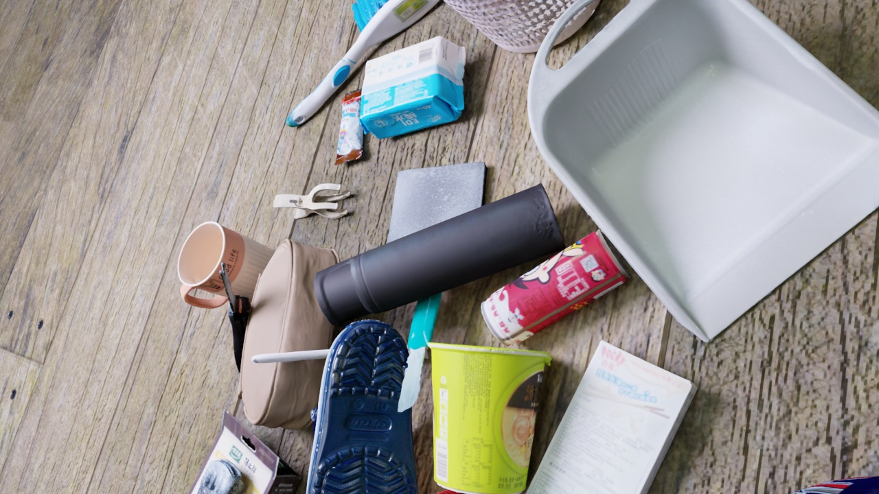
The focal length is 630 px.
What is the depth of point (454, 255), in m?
0.597
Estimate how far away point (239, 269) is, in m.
0.765
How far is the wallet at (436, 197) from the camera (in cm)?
71.6
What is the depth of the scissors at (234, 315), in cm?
71.1
